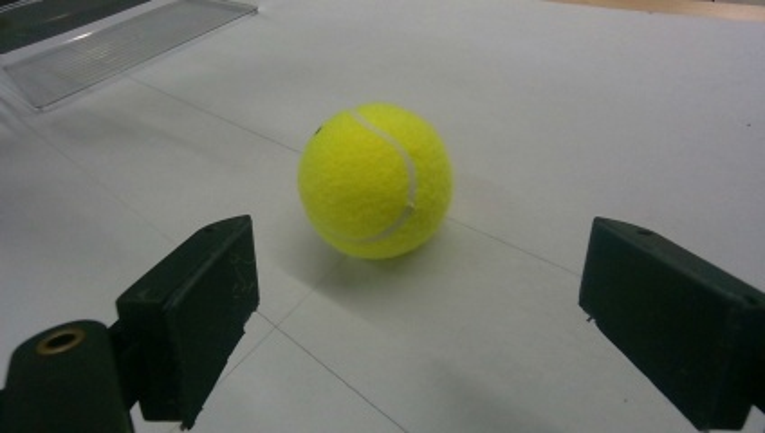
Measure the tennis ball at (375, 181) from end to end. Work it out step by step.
True size: about 6.3 cm
Edge pixels: (375, 103), (375, 258)
Size in the image = 258 - 103 = 155 px
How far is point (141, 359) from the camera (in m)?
0.06
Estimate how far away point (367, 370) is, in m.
0.15
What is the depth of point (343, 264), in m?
0.19
